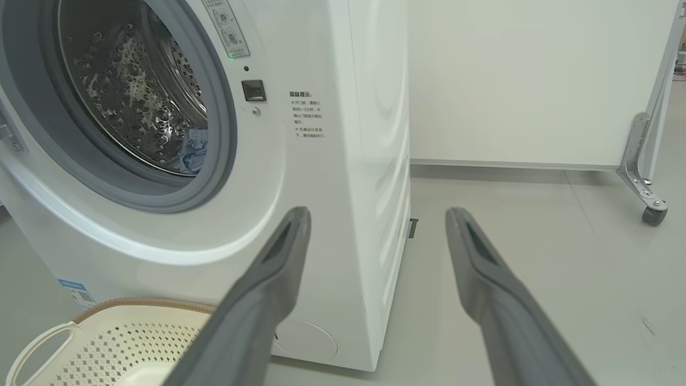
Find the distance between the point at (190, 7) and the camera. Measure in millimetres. Maybe 302 millimetres.
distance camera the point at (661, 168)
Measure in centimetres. About 90.6 centimetres.
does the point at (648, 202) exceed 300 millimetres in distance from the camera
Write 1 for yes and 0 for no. 1
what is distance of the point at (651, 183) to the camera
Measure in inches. The camera is 33.0 inches from the point at (651, 183).
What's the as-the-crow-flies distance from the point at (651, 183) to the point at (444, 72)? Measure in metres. My estimate is 0.621 metres.
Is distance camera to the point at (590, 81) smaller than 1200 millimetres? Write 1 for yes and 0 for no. 1
